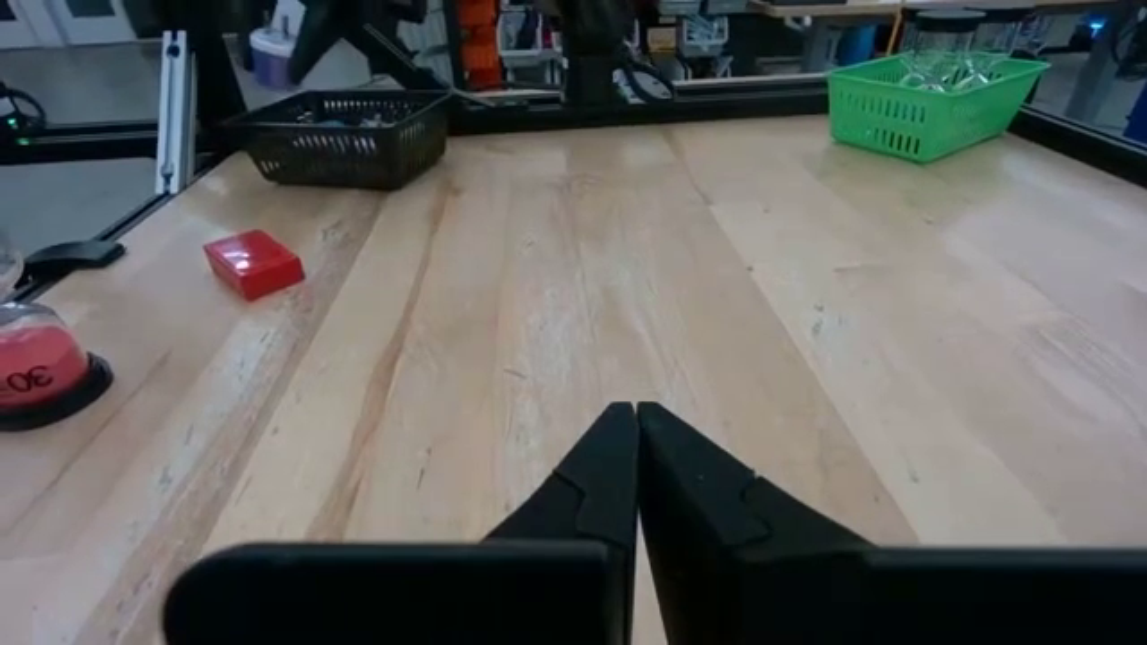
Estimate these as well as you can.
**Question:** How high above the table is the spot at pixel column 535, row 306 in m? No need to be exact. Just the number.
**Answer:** 0.00

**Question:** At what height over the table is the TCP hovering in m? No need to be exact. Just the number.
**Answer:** 0.09

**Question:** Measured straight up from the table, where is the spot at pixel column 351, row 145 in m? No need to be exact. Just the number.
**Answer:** 0.04

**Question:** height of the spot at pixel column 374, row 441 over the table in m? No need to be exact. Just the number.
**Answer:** 0.00

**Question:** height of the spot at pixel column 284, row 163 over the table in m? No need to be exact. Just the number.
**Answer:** 0.02

